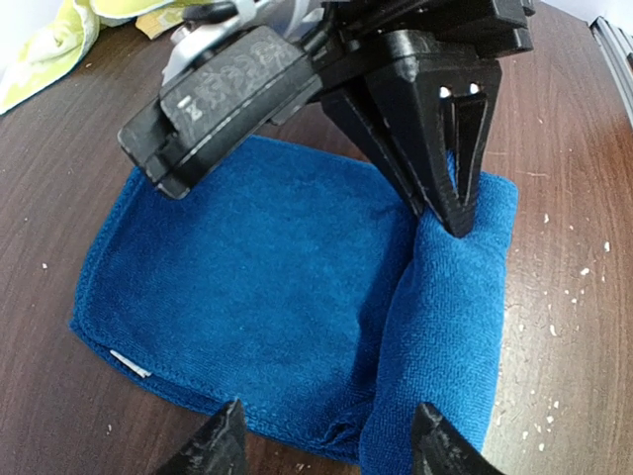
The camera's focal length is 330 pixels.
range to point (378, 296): 0.145 meters
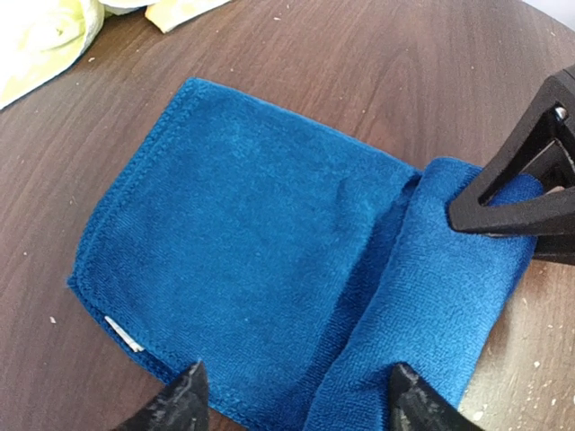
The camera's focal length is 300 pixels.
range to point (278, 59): 0.187 meters
